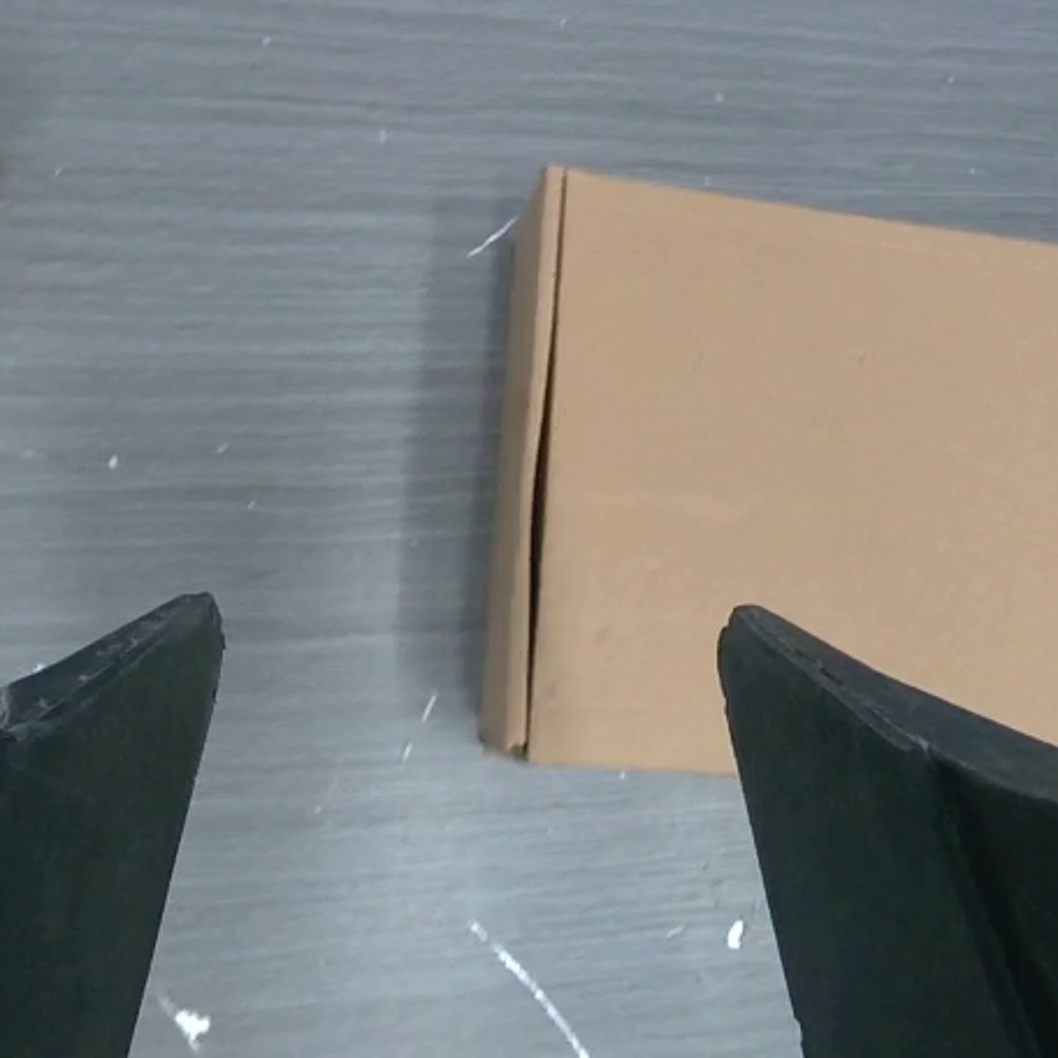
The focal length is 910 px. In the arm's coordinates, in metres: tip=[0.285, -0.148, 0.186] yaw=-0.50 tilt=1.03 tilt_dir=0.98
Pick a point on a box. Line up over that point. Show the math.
Box: at (868, 479)
Spot straight below the gripper: (386, 620)
Offset right in the picture ≈ 0.145 m
Offset up in the picture ≈ 0.045 m
Picture right, in the arm's axes = (cos(yaw), sin(yaw)) = (cos(-0.50), sin(-0.50)) = (0.878, -0.479)
Picture up, in the arm's axes = (-sin(yaw), cos(yaw)) = (0.479, 0.878)
Move = offset right · picture right + offset up · picture up = 0.145 · (0.878, -0.479) + 0.045 · (0.479, 0.878) = (0.149, -0.030) m
Target = tip + move = (0.285, -0.148) + (0.149, -0.030) = (0.434, -0.178) m
Distance to move = √(0.149² + (-0.030)²) = 0.152 m
Lined up before the move (within 0.02 m)? 0.152 ≥ 0.02, so no
